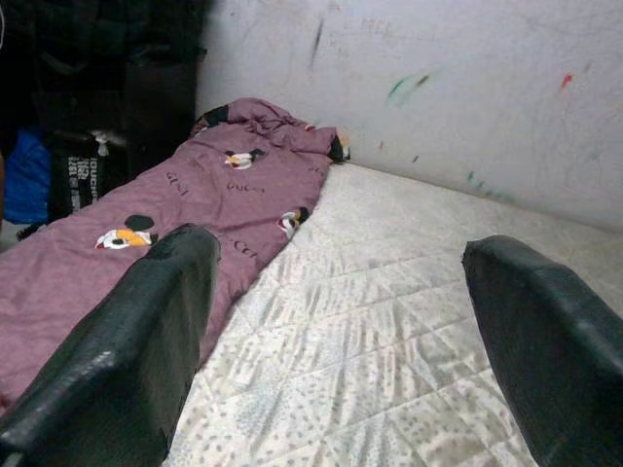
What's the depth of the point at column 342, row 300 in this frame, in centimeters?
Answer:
about 72.2 cm
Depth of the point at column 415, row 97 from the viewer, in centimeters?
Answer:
about 123.6 cm
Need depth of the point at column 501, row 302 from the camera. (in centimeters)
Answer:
about 8.5 cm
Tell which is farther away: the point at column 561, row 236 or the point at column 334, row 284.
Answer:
the point at column 561, row 236
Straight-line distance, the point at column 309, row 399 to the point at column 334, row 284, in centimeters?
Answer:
about 26.1 cm
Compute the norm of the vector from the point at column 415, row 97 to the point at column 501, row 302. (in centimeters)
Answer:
about 125.9 cm
